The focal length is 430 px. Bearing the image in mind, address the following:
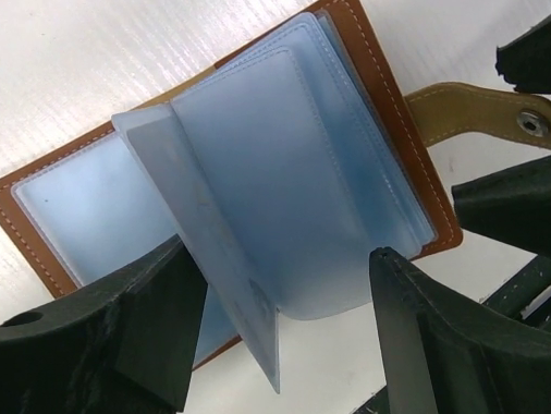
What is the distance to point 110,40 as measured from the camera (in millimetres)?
166

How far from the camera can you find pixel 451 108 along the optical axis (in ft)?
0.484

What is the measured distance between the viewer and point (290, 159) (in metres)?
0.153

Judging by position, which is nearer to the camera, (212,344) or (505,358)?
(505,358)

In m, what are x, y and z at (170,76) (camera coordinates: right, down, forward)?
(-0.041, -0.051, 0.171)

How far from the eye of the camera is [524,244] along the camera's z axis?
8.9cm

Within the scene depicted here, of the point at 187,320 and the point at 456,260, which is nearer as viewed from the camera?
the point at 187,320

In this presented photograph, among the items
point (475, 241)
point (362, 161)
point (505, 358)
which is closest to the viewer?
point (505, 358)

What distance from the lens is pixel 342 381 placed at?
0.206m

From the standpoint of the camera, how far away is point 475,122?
14.1cm

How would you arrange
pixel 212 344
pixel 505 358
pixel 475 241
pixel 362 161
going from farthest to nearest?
pixel 475 241 → pixel 212 344 → pixel 362 161 → pixel 505 358

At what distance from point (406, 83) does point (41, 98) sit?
0.148 meters

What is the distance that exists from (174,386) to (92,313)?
4.5cm

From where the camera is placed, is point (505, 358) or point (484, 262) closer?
point (505, 358)

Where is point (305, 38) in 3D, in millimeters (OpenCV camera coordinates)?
(11, -58, 147)

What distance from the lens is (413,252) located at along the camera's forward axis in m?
0.160

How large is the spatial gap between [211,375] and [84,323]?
0.130 m

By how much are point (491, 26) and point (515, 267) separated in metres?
0.117

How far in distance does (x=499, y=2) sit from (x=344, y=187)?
0.117 m

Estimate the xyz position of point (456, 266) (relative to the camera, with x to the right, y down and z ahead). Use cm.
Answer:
(8.9, 2.9, 20.3)

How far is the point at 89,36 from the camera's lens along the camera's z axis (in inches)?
6.50

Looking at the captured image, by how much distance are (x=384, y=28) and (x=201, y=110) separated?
8.7cm

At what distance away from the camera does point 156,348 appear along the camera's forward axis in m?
0.104
